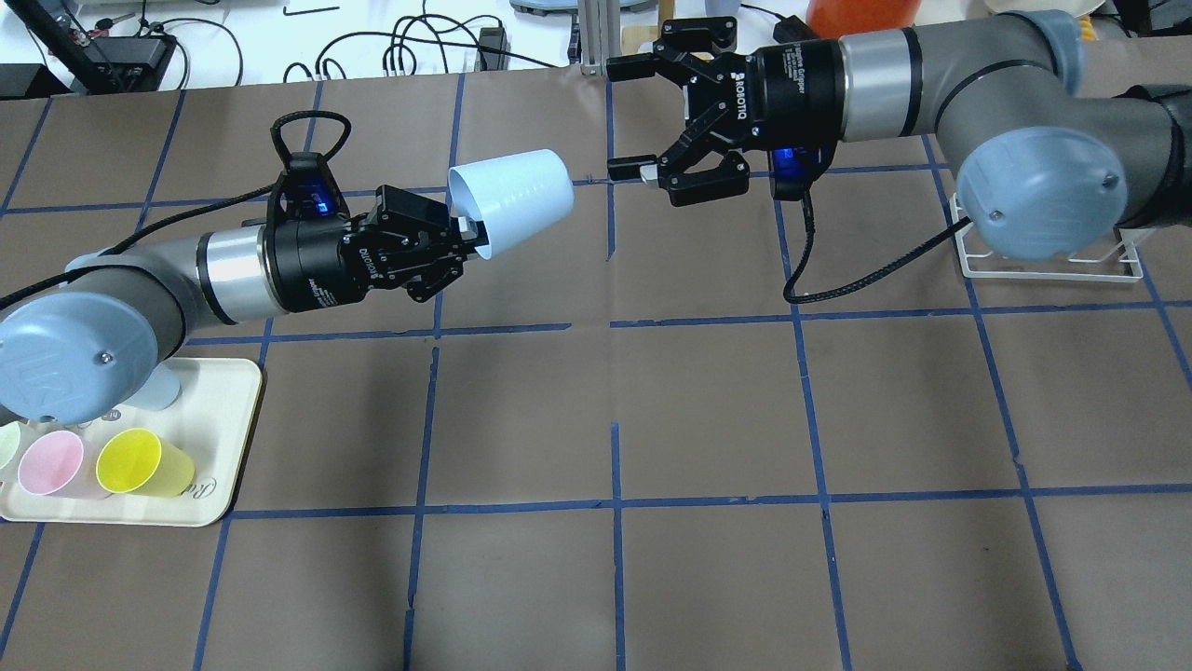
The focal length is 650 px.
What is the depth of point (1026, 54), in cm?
40.8
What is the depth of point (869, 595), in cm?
73.0
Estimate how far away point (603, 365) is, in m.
0.86
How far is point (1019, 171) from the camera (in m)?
0.36
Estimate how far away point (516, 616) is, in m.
0.74
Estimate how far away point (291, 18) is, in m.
1.29
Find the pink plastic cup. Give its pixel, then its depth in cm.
(56, 463), 79.8 cm
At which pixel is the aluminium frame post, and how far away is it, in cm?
(600, 20), 97.4 cm
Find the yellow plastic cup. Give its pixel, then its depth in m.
(138, 461), 0.807 m
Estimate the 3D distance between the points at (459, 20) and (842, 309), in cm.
89.1
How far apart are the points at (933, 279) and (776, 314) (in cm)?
22.3
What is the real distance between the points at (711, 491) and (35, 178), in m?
1.16
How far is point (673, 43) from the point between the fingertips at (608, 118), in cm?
8.2
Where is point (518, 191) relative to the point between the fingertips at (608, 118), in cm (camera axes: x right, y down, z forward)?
-7.0, 5.9, -1.0
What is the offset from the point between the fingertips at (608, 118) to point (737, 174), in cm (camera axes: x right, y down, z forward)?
9.1, 5.6, -4.8
